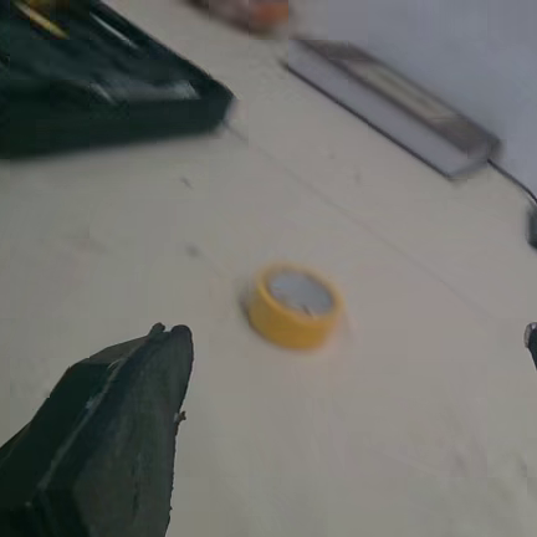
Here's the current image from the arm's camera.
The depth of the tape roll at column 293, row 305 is 24.0 centimeters.
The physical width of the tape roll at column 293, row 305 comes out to 4.3 centimeters.
